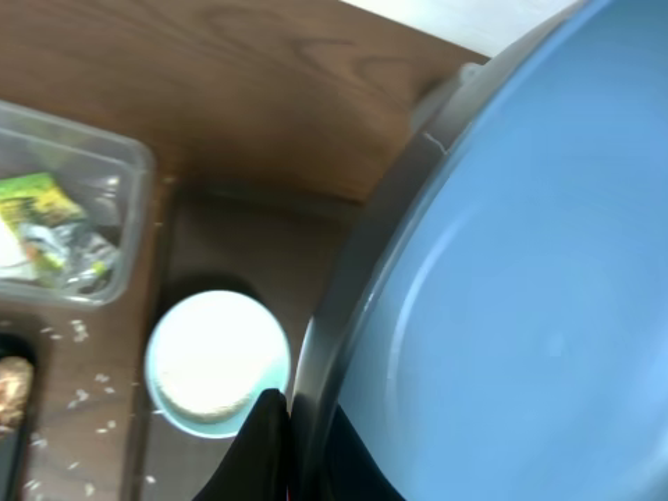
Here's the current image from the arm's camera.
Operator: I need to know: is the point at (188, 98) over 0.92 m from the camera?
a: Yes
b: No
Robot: b
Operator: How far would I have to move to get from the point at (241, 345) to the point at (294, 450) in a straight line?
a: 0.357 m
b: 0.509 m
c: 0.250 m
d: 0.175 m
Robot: a
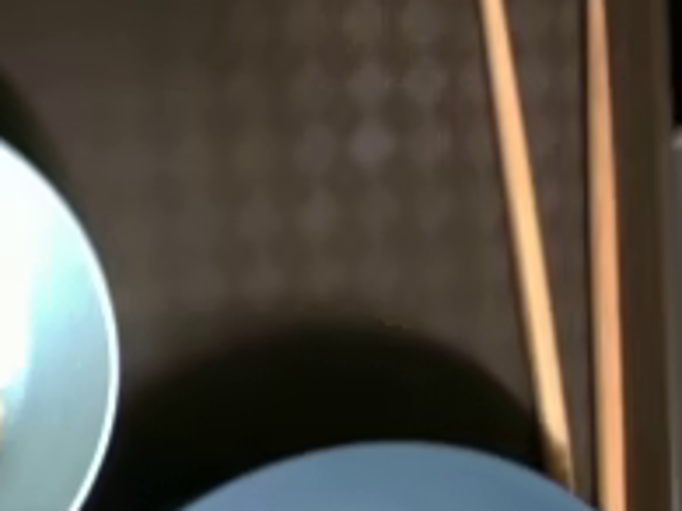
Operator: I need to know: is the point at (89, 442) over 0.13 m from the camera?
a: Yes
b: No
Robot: a
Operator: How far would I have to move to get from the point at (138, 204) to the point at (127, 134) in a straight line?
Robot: 0.019 m.
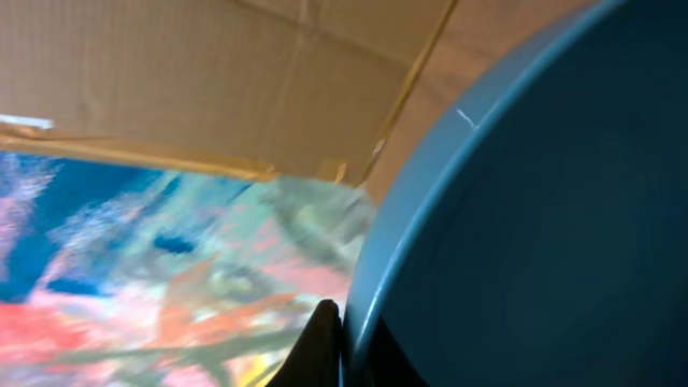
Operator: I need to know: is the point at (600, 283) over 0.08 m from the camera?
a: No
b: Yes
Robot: b
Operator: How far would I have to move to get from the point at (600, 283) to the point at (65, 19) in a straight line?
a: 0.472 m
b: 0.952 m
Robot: a
